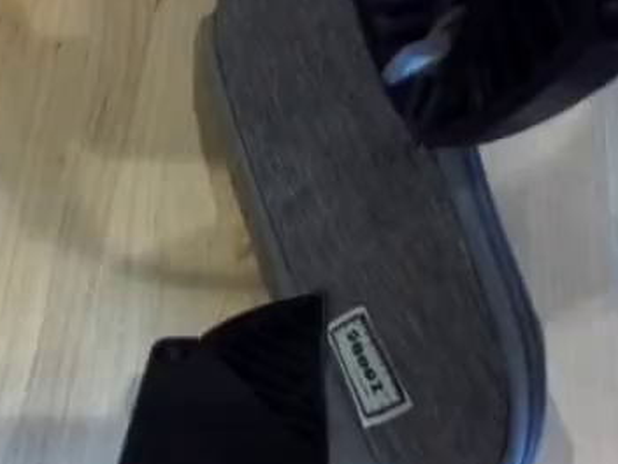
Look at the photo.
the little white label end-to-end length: 3.7 centimetres
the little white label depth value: 20.4 centimetres
